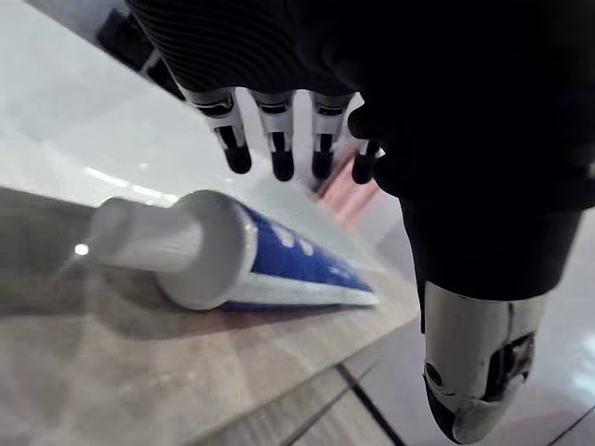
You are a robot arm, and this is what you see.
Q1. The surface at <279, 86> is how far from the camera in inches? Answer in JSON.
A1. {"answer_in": 2.9}

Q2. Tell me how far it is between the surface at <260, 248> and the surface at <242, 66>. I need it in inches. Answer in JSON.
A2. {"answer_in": 1.9}

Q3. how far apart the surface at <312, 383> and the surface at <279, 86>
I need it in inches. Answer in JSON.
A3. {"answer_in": 3.4}

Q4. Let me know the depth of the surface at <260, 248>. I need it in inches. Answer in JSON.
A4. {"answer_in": 3.4}

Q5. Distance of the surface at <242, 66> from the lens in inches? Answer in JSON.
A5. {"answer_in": 2.5}

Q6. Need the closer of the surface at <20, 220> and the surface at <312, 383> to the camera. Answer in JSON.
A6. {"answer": "surface at <20, 220>"}

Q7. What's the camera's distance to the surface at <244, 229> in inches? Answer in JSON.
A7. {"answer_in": 3.0}

